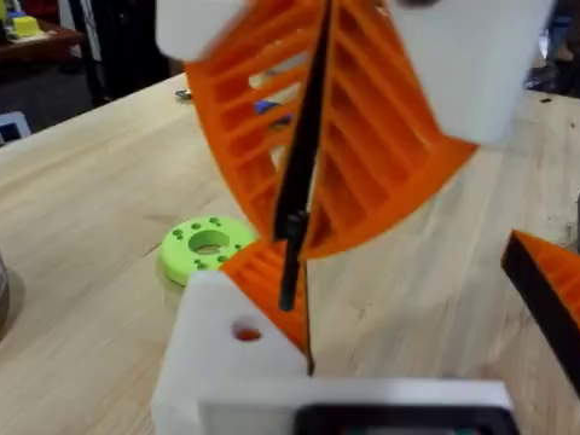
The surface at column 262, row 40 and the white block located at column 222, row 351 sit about 9 cm from each other.
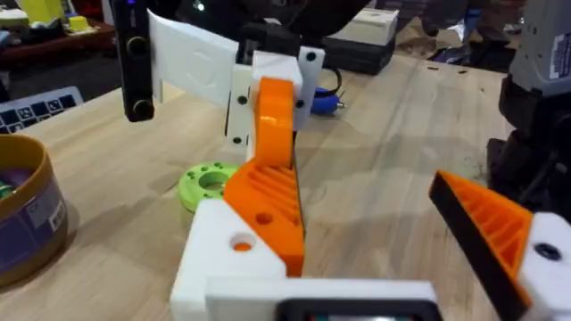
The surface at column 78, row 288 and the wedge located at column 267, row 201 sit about 26 cm from each other.
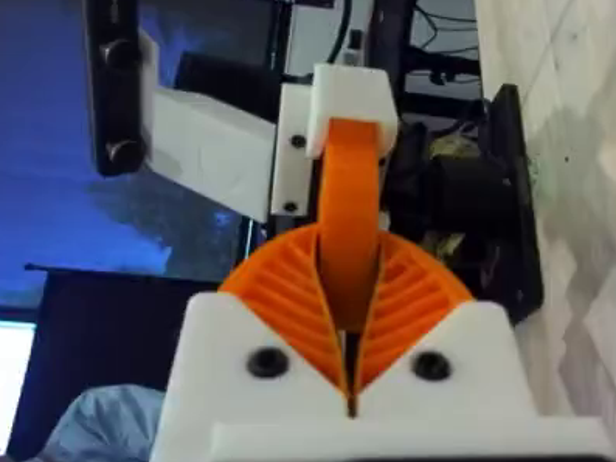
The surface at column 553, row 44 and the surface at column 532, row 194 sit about 12 cm from each other.
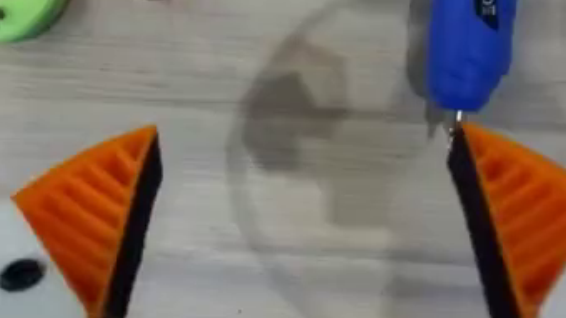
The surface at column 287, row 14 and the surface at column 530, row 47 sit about 15 cm from each other.
